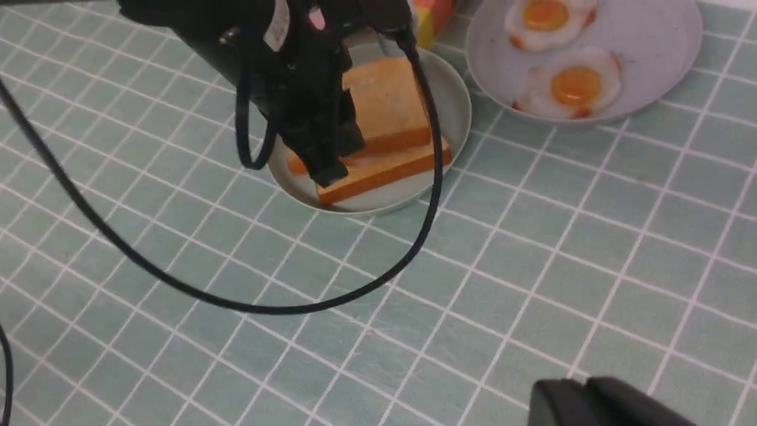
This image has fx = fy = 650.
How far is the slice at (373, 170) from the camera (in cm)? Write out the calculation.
True size ≈ 10.2 cm
Endpoints: (317, 190), (433, 149)
Size in pixels = √((433 - 317)² + (190 - 149)²) = 123 px
Depth = focal length × true size / size in pixels = 650 × 10.2 / 123 = 53.9 cm
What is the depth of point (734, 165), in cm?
48.8
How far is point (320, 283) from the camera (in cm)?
54.1
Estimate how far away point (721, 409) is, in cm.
41.5
